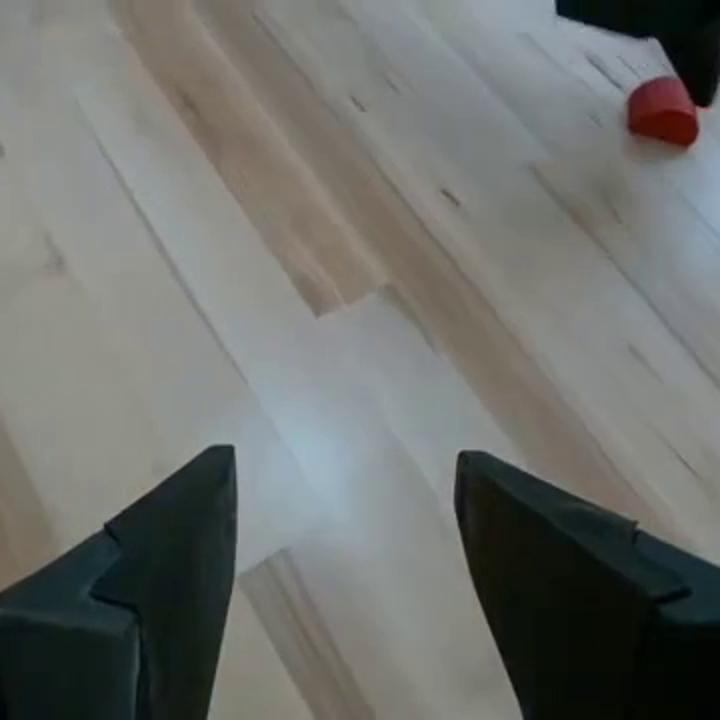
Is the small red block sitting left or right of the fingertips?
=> right
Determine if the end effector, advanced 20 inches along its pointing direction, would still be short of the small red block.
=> no
